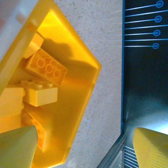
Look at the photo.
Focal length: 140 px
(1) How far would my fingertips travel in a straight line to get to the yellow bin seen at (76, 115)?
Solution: 0.087 m
